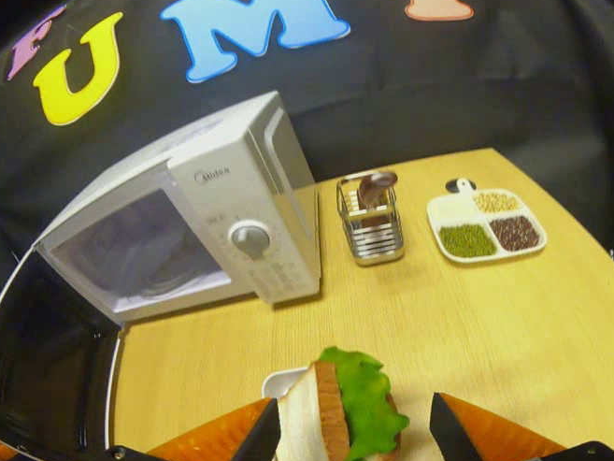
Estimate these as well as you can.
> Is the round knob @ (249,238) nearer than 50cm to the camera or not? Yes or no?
Yes
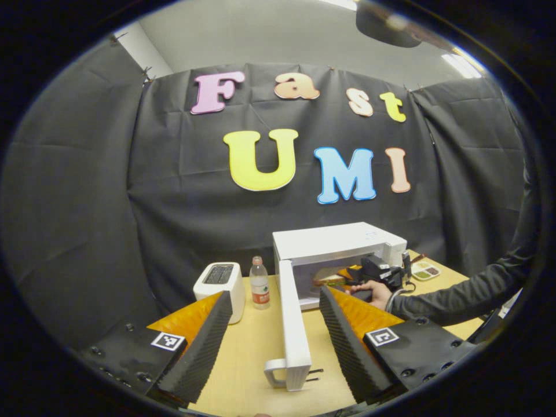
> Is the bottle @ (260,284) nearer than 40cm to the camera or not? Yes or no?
No
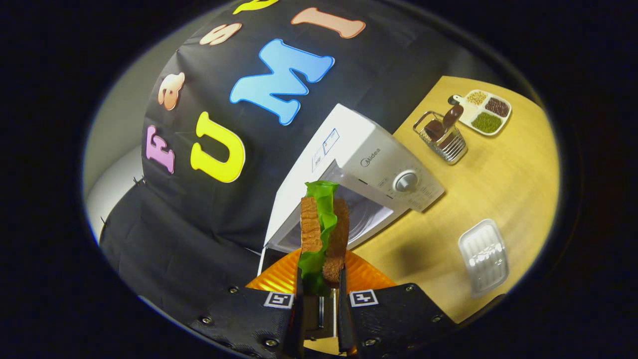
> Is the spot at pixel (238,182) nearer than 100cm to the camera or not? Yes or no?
Yes
